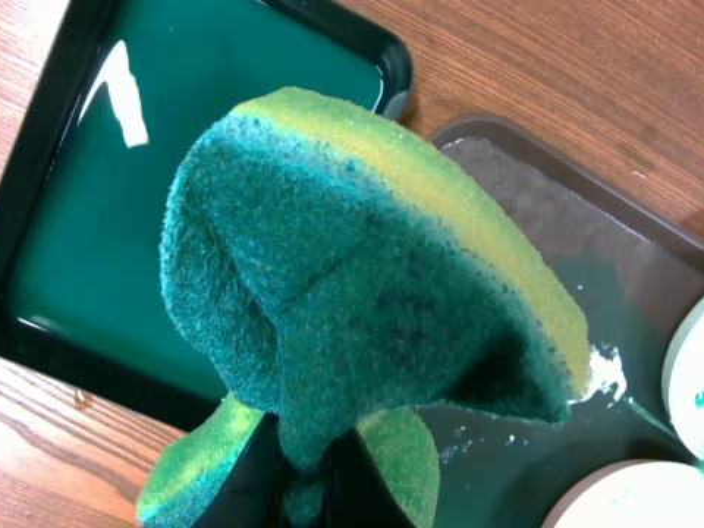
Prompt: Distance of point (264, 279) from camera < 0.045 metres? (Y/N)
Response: N

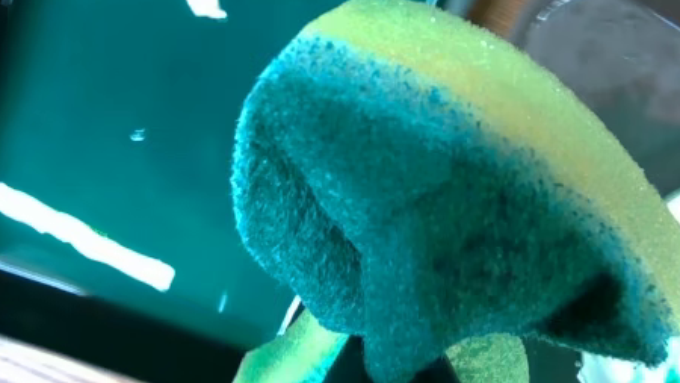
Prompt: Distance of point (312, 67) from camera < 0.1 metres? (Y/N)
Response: Y

